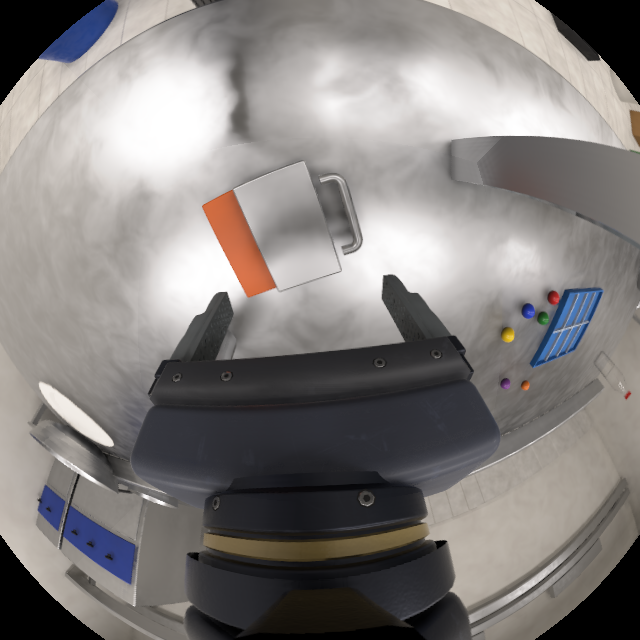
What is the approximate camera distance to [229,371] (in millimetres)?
73

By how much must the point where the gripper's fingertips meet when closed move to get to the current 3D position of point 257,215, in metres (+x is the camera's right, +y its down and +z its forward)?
(-0.039, -0.063, 0.002)

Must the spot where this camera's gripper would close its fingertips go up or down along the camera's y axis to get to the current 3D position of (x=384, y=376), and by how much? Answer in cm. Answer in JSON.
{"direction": "down", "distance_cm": 3.5}

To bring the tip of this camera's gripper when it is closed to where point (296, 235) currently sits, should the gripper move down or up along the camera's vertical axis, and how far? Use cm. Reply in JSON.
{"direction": "up", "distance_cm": 4.9}

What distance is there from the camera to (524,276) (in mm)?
227

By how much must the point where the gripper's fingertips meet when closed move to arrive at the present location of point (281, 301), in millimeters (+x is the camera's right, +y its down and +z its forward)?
(-28, 0, 68)

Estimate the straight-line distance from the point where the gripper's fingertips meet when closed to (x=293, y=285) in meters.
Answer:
0.04

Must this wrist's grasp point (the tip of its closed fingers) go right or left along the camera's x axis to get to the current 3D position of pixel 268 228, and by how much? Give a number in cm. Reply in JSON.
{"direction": "left", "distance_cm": 3.1}

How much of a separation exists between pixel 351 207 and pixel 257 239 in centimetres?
7.8

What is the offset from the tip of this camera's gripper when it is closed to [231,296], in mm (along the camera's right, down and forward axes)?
(-80, -6, 61)

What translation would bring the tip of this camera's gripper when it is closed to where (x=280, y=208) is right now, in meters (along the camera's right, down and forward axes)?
(-0.020, -0.068, 0.001)

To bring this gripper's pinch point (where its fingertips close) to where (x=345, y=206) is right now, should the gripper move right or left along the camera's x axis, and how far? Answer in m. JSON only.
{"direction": "right", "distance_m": 0.029}

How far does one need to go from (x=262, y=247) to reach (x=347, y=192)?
0.08 metres

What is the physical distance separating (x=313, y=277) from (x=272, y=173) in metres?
0.09

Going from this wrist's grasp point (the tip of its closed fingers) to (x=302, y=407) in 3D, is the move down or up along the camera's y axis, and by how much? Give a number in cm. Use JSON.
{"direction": "down", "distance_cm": 4.2}

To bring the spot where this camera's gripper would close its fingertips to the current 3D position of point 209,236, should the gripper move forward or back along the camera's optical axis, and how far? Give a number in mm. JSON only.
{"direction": "forward", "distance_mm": 24}

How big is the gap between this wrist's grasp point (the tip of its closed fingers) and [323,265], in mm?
44

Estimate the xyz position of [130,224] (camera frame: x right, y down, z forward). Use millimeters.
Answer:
(-192, -97, 165)

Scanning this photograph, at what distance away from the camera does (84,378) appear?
294mm

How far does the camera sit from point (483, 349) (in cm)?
29.8
